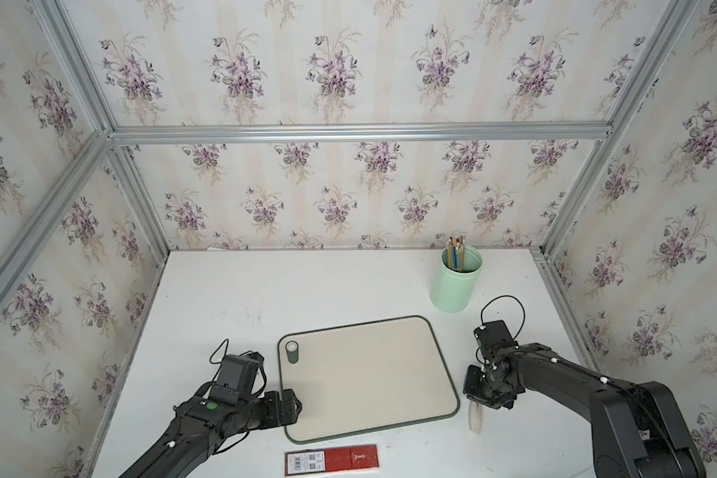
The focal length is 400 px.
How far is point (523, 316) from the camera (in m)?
0.838
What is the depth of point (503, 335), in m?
0.770
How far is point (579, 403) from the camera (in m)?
0.537
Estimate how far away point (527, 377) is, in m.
0.647
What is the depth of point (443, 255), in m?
1.020
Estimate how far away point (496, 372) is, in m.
0.706
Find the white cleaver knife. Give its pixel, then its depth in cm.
(474, 406), 89.9 cm
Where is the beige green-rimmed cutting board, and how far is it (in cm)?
(371, 375), 96.6 cm
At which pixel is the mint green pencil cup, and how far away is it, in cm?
(453, 286), 102.8 cm
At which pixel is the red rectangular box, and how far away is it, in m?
(345, 458), 0.826 m
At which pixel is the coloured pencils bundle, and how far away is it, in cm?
(455, 247), 99.3 cm
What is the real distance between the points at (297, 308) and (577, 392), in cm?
70.0
